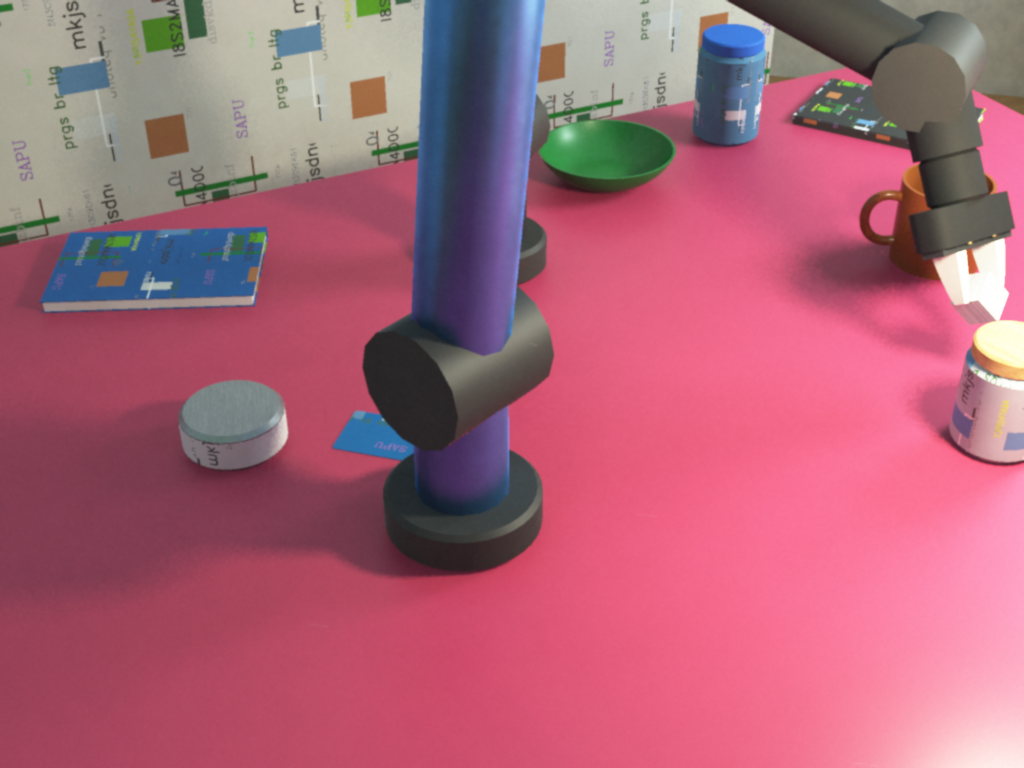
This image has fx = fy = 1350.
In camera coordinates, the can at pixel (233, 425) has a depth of 1071 mm.
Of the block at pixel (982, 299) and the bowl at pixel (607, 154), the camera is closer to the block.
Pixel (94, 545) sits 1008 mm from the camera.
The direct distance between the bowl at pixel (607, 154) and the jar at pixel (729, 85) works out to 156 mm.
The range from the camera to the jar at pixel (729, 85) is 1518 mm.
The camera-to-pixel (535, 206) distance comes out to 1448 mm.
